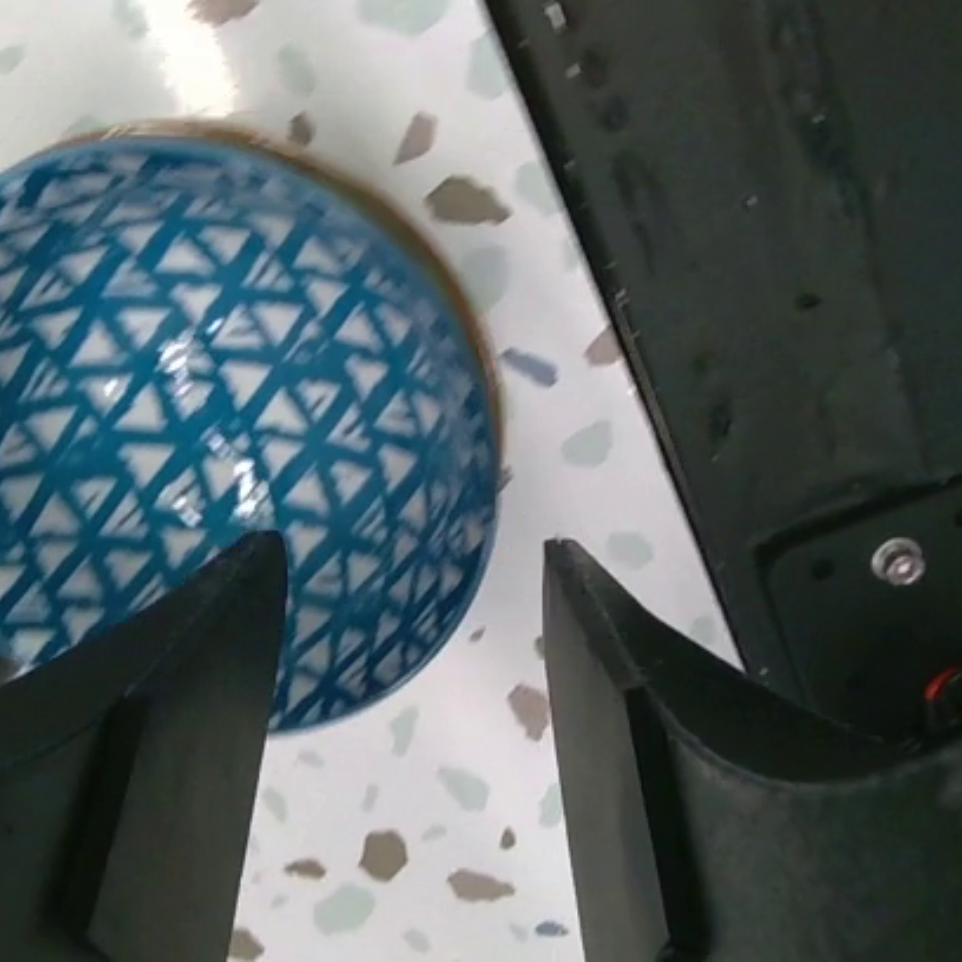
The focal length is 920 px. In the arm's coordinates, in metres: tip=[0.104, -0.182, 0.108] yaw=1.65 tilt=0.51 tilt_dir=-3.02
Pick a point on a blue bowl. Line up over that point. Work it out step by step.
Blue bowl: at (156, 347)
Going straight down, the gripper lands at: (426, 446)
Error right in the image ≈ -0.060 m
Error up in the image ≈ 0.017 m
Image right, in the arm's axes = (cos(yaw), sin(yaw)) = (cos(1.65), sin(1.65)) = (-0.079, 0.997)
Image up, in the arm's axes = (-sin(yaw), cos(yaw)) = (-0.997, -0.079)
Move = error right × image right + error up × image up = -0.060 × (-0.079, 0.997) + 0.017 × (-0.997, -0.079) = (-0.012, -0.061) m
Goal = tip + move = (0.104, -0.182) + (-0.012, -0.061) = (0.092, -0.243) m
Length of the move = √((-0.012)² + (-0.061)²) = 0.062 m
Lined up before moving (within 0.02 m)? 0.062 ≥ 0.02, so no
